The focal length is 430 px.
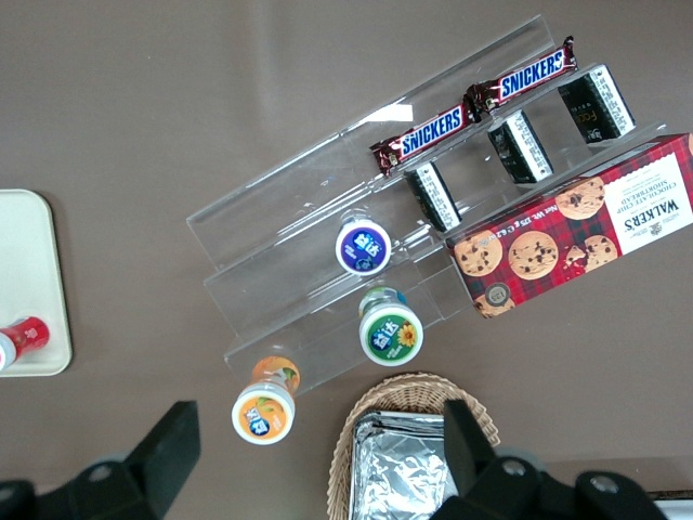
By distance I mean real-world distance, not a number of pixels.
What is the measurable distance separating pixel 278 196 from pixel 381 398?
312 millimetres

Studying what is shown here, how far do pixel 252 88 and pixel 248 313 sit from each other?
11.67 inches

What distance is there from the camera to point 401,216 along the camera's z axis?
57.7 cm

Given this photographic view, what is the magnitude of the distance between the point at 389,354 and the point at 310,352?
0.166 m

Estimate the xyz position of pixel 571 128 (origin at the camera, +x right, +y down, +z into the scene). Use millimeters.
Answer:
(277, -164, 550)

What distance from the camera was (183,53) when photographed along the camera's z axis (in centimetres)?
54.1

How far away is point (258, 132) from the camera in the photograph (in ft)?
1.827

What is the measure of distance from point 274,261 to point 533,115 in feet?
1.261

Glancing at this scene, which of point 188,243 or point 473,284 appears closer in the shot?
point 473,284

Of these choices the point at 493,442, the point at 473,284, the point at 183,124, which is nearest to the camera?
the point at 473,284

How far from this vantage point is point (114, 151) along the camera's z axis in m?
0.558

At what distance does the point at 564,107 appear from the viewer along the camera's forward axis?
21.53 inches

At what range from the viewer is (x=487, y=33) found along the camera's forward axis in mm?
537

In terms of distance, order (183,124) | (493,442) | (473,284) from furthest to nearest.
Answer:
(493,442) → (183,124) → (473,284)

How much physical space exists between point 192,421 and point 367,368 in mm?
497

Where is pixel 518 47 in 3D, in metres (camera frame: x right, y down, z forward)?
(0.204, -0.260, 0.535)

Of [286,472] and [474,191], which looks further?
[286,472]

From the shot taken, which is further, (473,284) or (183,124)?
(183,124)

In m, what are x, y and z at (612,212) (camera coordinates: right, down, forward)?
(0.228, -0.039, 0.380)

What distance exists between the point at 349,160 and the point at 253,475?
478mm

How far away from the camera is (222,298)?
1.934ft

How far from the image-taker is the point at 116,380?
61.8 centimetres

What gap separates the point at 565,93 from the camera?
1.442ft
